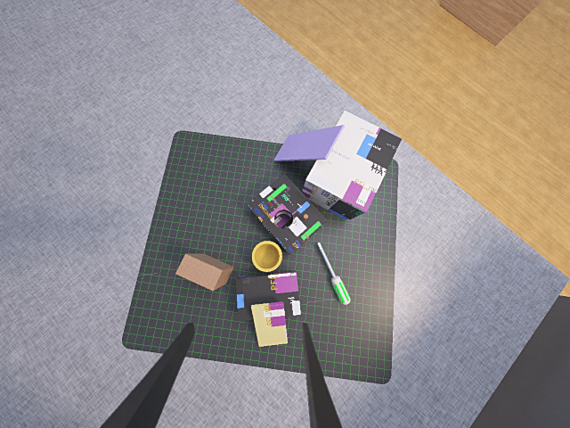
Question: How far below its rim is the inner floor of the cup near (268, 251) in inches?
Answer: 1.4

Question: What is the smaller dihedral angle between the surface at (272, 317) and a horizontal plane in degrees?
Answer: 36

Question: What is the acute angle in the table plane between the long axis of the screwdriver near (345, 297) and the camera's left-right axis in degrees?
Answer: 66

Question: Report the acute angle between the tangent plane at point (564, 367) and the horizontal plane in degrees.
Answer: 90

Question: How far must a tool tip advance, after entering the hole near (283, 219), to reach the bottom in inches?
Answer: 1.5

